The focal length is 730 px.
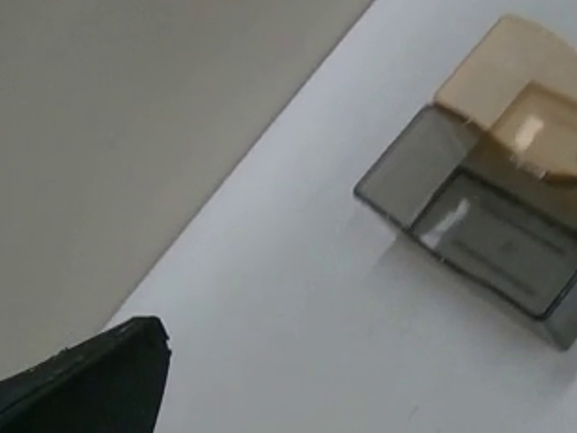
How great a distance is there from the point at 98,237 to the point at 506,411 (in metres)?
0.34

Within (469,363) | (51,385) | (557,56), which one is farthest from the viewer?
(557,56)

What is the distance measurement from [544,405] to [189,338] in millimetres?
278

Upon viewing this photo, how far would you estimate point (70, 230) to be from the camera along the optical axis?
57.4 cm

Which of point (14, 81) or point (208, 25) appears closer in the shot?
point (14, 81)

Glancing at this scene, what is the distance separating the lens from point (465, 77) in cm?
48.0

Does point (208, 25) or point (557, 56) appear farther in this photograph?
point (208, 25)

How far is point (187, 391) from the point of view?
0.55 meters

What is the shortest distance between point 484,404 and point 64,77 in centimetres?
35.2

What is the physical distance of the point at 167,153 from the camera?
0.60 meters

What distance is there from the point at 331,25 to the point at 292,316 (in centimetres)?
26.2

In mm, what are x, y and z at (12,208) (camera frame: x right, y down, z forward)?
(-189, -5, 542)

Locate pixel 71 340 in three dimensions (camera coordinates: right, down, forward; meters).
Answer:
(-0.172, 0.101, 0.615)

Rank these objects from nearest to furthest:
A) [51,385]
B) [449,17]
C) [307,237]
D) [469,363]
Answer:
1. [51,385]
2. [469,363]
3. [307,237]
4. [449,17]

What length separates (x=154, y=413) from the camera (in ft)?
0.49

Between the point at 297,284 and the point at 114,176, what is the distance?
162 mm

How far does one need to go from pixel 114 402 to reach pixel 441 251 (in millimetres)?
383

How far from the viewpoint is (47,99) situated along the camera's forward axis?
0.53 m

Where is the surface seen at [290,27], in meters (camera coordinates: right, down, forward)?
(0.003, -0.155, 0.614)

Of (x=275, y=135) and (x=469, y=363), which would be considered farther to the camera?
(x=275, y=135)

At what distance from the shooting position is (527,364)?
421 millimetres

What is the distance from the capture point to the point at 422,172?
1.635 ft

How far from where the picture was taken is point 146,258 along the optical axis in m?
0.62
